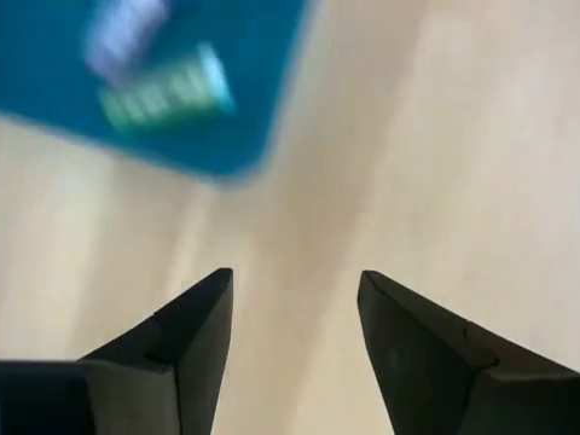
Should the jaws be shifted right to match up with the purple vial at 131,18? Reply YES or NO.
NO
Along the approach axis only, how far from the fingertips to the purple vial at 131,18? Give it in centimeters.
12.7cm
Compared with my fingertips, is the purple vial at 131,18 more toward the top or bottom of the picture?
top
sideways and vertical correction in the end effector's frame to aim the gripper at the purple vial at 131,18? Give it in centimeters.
7.8cm to the left; 8.6cm up
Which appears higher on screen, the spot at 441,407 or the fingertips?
the fingertips
